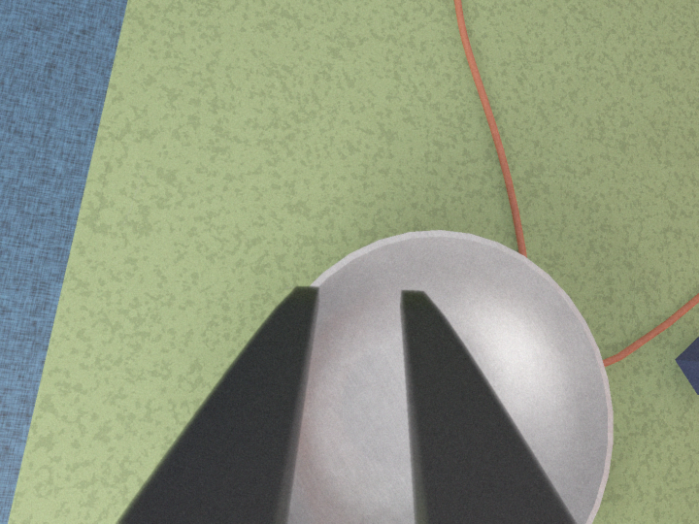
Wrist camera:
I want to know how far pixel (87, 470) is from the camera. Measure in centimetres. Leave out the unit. 24.5
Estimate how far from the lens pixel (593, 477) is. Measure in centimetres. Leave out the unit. 24.6
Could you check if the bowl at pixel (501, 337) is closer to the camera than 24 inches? yes
